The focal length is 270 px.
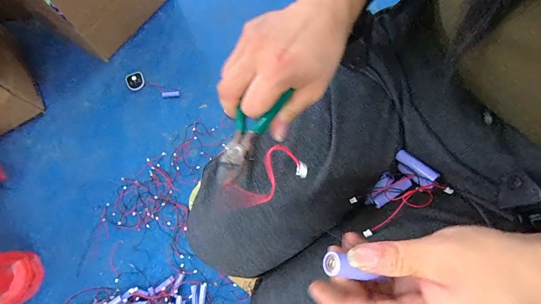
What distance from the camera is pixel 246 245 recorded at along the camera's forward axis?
0.821 ft

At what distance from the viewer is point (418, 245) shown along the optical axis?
0.509ft

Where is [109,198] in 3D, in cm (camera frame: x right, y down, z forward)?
(-42.2, 12.2, 71.7)

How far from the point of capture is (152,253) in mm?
670

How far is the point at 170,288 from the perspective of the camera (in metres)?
0.626

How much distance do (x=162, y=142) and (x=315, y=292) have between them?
696mm

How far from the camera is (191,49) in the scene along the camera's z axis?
897mm

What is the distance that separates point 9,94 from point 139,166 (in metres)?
0.357

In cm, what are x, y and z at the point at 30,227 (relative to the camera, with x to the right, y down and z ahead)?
(-61.7, 19.5, 70.4)

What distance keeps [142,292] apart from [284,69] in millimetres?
663

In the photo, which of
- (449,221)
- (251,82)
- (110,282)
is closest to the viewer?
(251,82)

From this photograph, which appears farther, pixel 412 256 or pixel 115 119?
pixel 115 119

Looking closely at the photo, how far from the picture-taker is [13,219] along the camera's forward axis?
27.83 inches

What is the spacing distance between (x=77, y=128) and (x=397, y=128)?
2.756 feet

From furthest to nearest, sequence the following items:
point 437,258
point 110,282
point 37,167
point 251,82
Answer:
point 37,167 → point 110,282 → point 251,82 → point 437,258

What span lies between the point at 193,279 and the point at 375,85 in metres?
0.588

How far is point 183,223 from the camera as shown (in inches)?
27.30

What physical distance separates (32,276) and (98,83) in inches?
20.69

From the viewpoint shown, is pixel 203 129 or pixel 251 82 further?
pixel 203 129

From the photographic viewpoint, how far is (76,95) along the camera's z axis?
80.9 cm

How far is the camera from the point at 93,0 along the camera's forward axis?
79.6 centimetres

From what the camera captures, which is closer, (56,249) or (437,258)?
(437,258)

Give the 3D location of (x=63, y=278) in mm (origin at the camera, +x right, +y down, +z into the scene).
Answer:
(-496, 303, 656)
